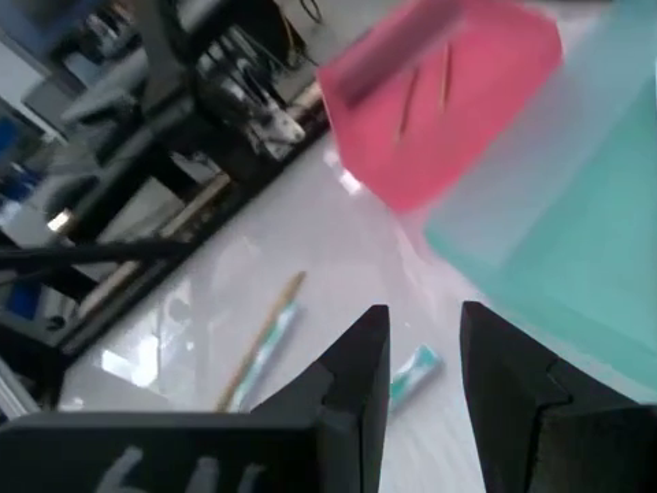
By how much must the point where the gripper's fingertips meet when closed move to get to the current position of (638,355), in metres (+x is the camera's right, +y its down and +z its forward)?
(0.131, 0.035, 0.096)

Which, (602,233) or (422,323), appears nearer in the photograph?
(602,233)

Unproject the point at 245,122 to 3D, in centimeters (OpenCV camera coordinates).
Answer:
(-9.7, -14.9, 54.7)

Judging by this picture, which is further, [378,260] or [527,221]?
[378,260]

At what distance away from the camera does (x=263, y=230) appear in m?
0.518

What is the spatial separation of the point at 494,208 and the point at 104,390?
0.461m

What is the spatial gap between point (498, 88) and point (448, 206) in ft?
0.316

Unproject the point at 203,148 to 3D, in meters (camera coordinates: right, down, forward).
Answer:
(-0.146, -0.115, 0.543)

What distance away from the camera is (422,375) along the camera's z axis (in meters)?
0.273

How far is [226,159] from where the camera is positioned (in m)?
0.557

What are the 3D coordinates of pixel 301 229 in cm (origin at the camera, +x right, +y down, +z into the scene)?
(-2.6, -1.8, 47.1)

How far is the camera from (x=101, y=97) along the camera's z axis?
1030 mm

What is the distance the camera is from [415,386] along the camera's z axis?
27.3cm

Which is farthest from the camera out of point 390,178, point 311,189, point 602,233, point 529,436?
point 311,189

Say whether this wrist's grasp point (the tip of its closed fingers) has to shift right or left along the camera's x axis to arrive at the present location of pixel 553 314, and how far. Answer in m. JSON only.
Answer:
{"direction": "right", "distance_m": 0.108}

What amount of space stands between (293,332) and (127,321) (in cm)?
30.8

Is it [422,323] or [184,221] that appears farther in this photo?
[184,221]

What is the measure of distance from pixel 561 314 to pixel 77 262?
0.521 metres

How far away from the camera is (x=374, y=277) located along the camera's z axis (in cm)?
36.0

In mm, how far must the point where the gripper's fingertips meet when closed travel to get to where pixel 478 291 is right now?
197

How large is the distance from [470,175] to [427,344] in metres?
0.152

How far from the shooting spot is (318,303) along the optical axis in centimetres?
38.2

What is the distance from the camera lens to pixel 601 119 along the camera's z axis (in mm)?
304

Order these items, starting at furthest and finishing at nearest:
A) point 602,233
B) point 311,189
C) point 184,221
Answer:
point 184,221 > point 311,189 > point 602,233

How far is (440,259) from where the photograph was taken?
1.072ft

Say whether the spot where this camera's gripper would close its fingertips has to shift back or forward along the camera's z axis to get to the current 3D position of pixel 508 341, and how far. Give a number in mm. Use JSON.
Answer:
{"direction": "back", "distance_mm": 28}

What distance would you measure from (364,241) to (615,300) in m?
0.211
